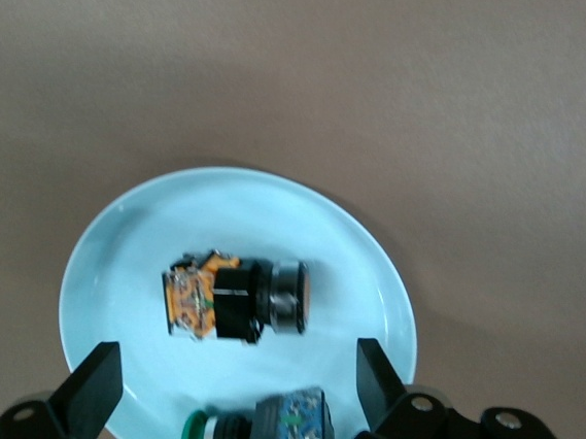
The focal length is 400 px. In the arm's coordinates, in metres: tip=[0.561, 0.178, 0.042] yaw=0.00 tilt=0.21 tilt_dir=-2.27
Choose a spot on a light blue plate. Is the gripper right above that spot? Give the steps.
Light blue plate: pixel (244, 212)
Spot straight below the gripper: (250, 320)
Offset right in the image ≈ -0.008 m
Offset up in the image ≈ 0.042 m
Image right, in the arm's axes = (cos(yaw), sin(yaw)) = (cos(0.00), sin(0.00)) = (1.000, 0.000)
Image up, in the arm's axes = (-sin(yaw), cos(yaw)) = (0.000, 1.000)
Move = offset right · image right + offset up · image up = -0.008 · (1.000, 0.000) + 0.042 · (0.000, 1.000) = (-0.008, 0.042) m
Target = tip + move = (0.561, 0.178) + (-0.008, 0.042) = (0.553, 0.220) m
Distance to move = √((-0.008)² + 0.042²) = 0.043 m
Lined up (within 0.02 m)? 0.043 ≥ 0.02, so no
